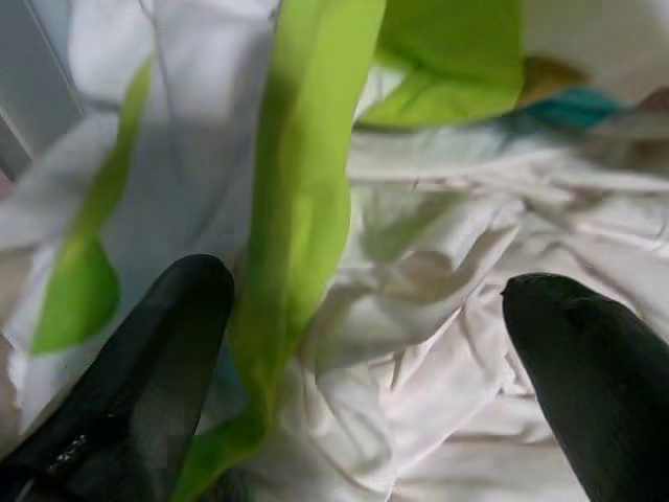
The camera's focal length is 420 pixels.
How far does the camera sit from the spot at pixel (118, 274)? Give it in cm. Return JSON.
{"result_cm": 11.8}
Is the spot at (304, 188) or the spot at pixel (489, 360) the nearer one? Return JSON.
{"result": "spot at (304, 188)"}
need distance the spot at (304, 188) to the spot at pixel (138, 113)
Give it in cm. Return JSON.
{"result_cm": 7.1}
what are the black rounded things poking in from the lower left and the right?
they look like the fingers of the gripper holding the camera.
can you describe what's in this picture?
a close-up of crumpled white fabric with bright green patches and a bit of teal, with two dark gripper fingers reaching in over it.
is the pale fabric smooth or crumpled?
crumpled and wrinkled
